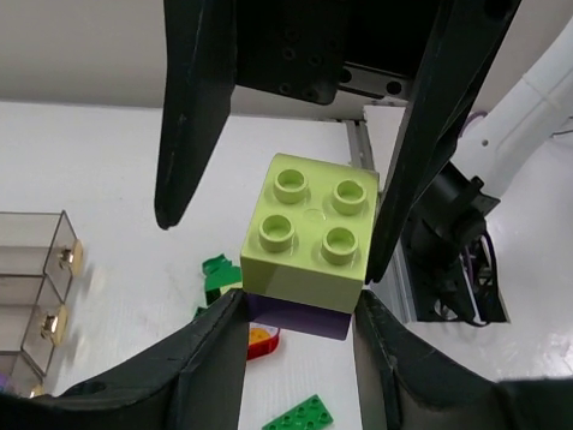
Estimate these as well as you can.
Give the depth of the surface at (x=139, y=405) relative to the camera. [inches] The camera is separated from the surface at (x=139, y=405) by 2.4 inches.
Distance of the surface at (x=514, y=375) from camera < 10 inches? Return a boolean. false
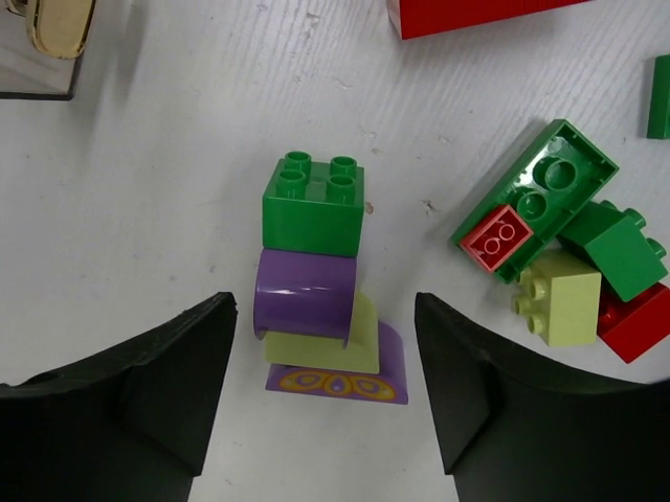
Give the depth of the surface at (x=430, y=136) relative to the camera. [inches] The camera is separated from the surface at (x=430, y=136) by 6.7 inches.
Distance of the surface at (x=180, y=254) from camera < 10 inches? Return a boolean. true
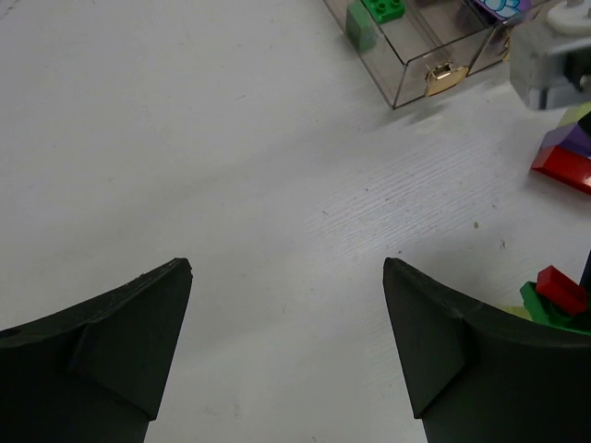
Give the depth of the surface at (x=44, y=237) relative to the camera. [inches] The camera is separated from the surface at (x=44, y=237) by 13.1 inches.
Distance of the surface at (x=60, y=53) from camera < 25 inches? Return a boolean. true
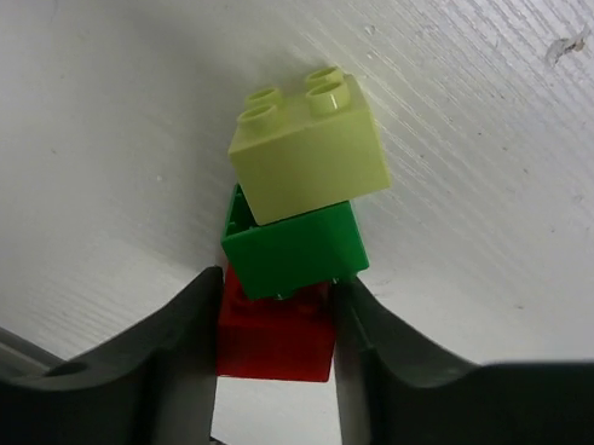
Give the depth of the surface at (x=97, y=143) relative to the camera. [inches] The camera is separated from the surface at (x=97, y=143) by 5.1 inches.
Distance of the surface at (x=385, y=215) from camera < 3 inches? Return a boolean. false
